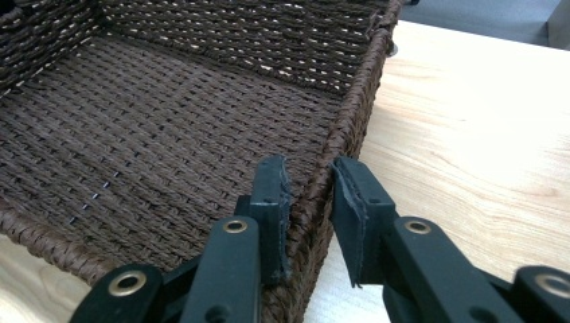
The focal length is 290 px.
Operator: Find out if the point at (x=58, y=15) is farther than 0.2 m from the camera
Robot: Yep
